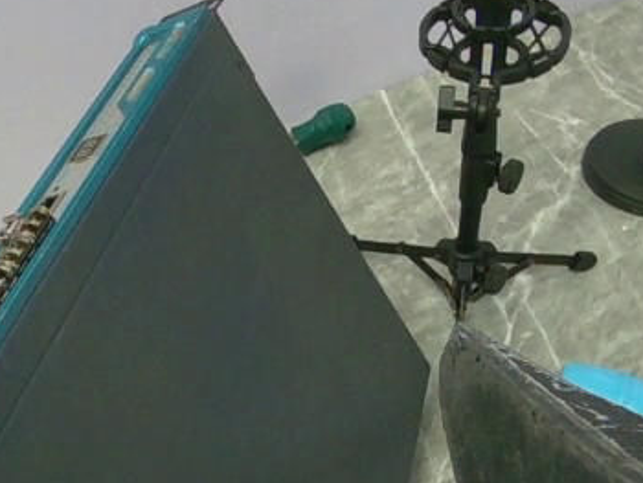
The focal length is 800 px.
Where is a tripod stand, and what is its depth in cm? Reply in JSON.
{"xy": [491, 33], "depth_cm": 50.0}
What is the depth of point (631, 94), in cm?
75.3
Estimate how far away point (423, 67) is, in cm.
81.0
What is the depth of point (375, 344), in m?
0.470
